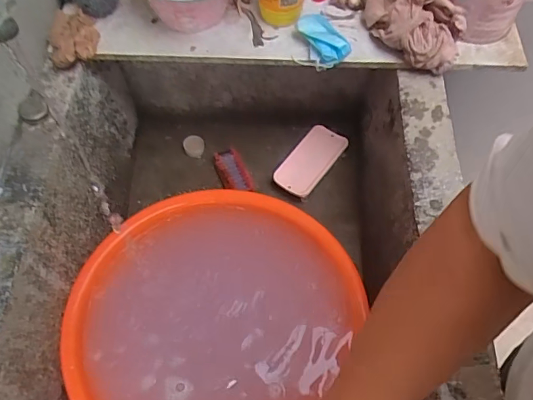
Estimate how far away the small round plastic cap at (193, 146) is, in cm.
79.1
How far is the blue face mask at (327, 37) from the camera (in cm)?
58.1
